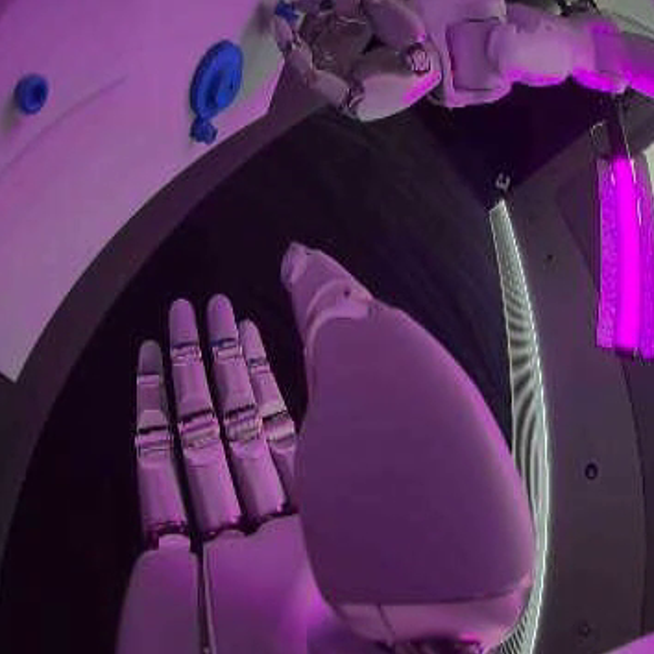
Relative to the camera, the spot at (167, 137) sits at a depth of 16.9 cm.
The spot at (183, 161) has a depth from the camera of 21.3 cm.
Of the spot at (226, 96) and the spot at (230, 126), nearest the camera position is the spot at (226, 96).
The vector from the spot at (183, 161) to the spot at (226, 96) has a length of 6.8 cm.
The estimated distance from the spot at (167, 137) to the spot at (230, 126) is 11.7 cm.
